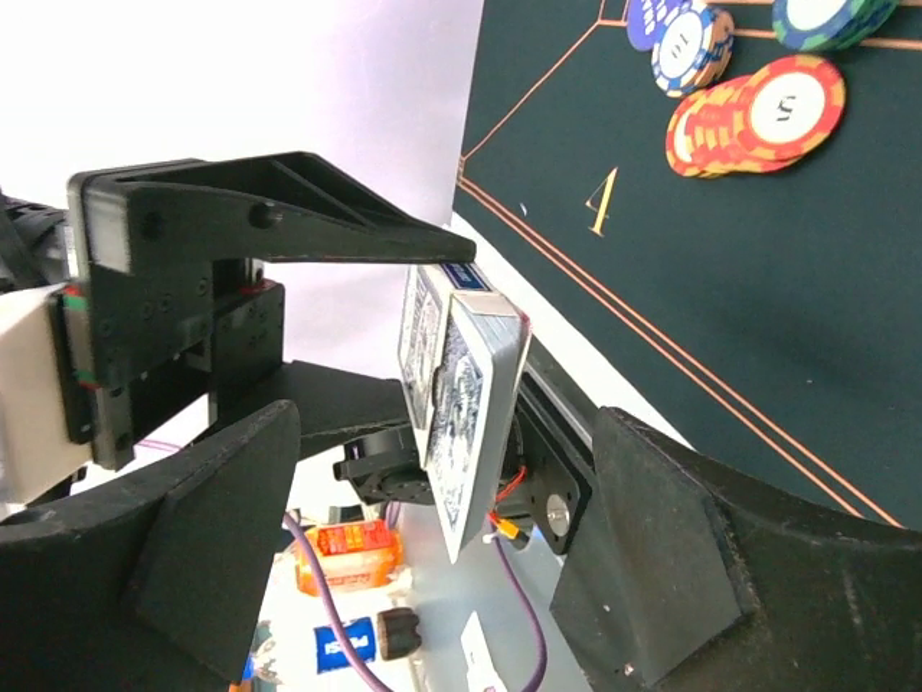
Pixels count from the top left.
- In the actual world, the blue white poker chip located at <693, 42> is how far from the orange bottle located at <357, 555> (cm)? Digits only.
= 77
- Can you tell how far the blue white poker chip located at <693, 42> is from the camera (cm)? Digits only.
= 26
